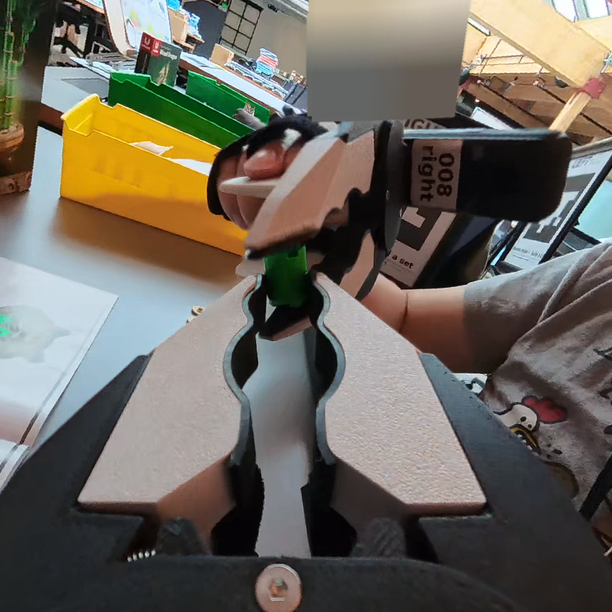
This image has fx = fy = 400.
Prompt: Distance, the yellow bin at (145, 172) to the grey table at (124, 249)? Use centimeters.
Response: 11.3 cm

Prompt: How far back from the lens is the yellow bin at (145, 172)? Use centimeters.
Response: 52.1 cm

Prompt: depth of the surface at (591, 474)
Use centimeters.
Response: 31.0 cm

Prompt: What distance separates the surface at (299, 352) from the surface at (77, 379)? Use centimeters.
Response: 24.7 cm

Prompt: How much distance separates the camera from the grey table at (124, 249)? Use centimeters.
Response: 48.6 cm

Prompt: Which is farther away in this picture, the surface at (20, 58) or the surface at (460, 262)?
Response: the surface at (460, 262)

